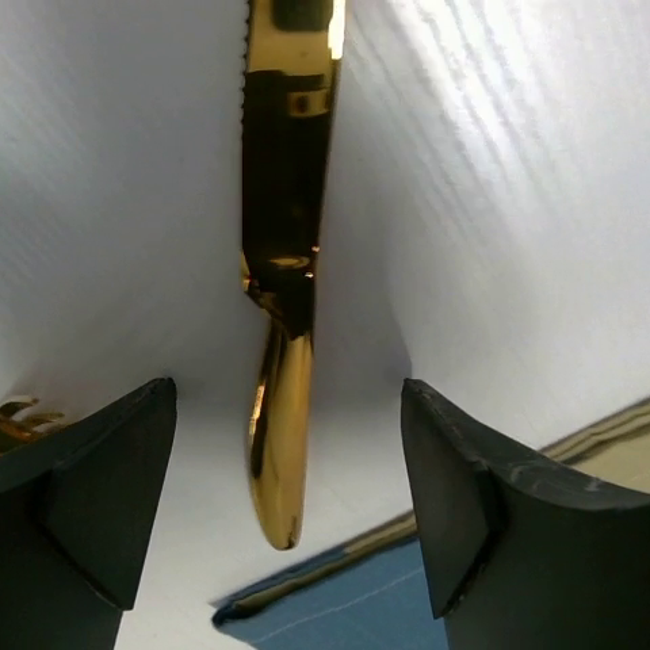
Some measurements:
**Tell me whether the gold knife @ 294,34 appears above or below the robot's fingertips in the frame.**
The gold knife @ 294,34 appears above the robot's fingertips in the frame.

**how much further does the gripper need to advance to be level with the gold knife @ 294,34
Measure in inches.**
About 1.0 in along the axis.

